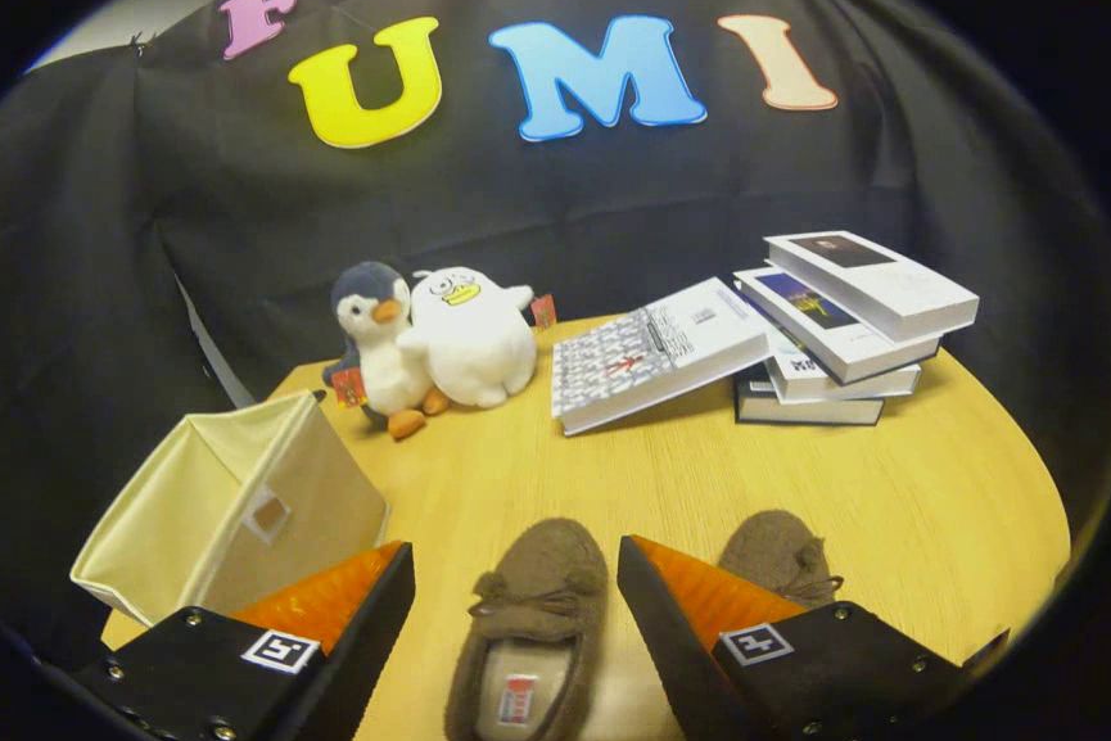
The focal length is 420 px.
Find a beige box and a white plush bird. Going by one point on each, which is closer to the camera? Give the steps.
Beige box: pixel (249, 505), depth ≈ 22.8 cm
White plush bird: pixel (472, 338), depth ≈ 49.3 cm
Comparison: 22.8 < 49.3
Answer: beige box
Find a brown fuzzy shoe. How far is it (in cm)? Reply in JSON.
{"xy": [551, 650], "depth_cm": 22.9}
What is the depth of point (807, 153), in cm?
54.4
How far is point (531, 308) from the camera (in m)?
0.590
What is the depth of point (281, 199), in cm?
69.9
